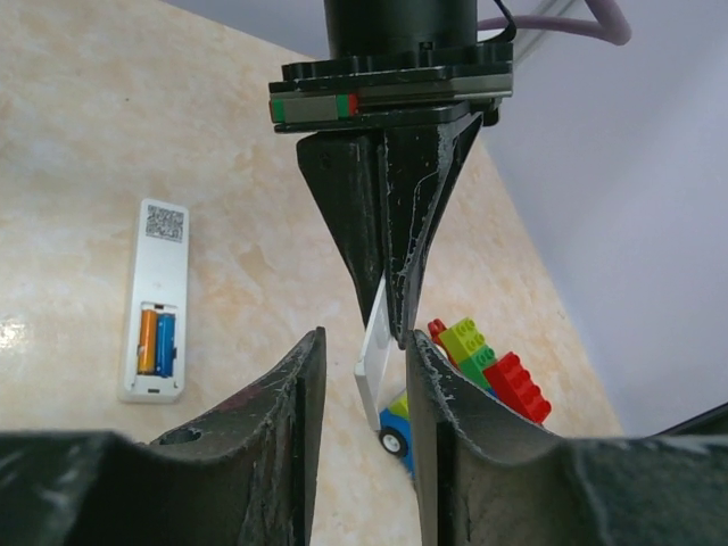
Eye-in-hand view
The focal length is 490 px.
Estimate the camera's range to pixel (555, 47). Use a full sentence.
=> Seen from the camera, pixel (555, 47) lies at a depth of 745 millimeters.
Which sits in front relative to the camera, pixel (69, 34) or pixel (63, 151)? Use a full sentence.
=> Out of pixel (69, 34) and pixel (63, 151), closest to the camera is pixel (63, 151).
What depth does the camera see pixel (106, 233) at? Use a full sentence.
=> Judging by eye, pixel (106, 233) is 358 millimeters from the camera.
